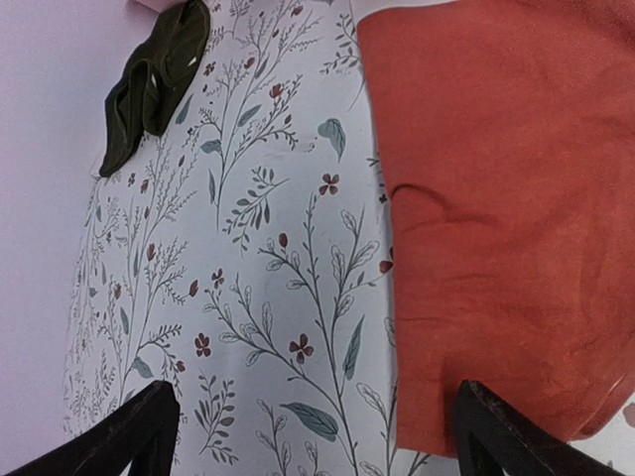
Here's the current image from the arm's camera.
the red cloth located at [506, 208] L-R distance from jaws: right by 70 millimetres
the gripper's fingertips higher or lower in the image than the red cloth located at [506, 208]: lower
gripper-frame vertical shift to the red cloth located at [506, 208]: up by 47 millimetres
